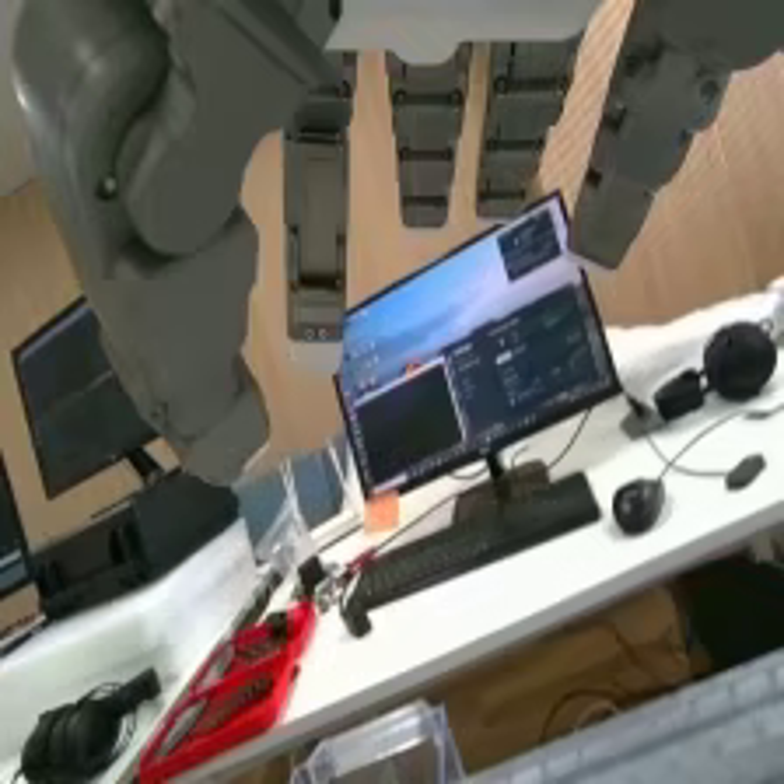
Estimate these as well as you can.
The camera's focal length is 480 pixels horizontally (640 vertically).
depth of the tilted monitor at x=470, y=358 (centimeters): 97.5
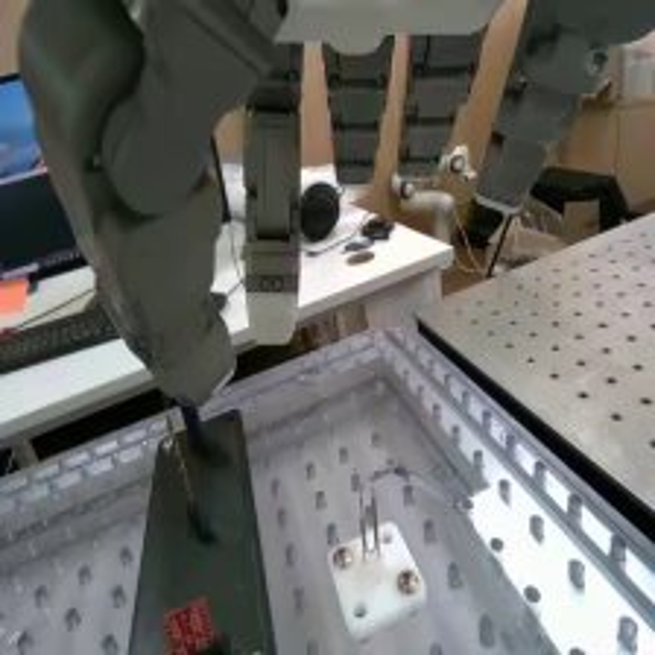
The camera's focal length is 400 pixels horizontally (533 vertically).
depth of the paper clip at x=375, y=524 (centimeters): 21.5
